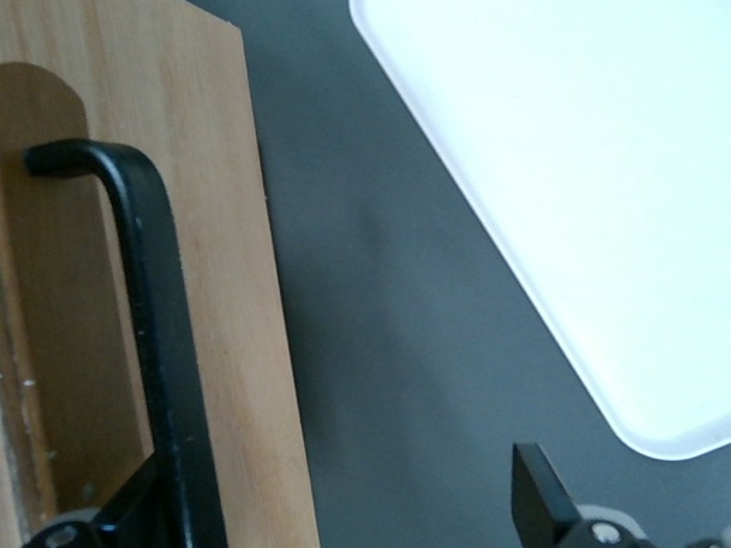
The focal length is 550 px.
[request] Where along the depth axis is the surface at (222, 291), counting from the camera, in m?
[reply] Estimated at 0.215 metres.
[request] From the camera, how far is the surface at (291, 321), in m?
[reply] It's 0.441 metres away.
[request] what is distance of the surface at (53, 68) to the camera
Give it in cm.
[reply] Depth: 16.1 centimetres.
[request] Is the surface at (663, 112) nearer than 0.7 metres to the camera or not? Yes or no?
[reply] yes
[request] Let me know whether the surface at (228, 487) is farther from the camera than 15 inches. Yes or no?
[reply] no
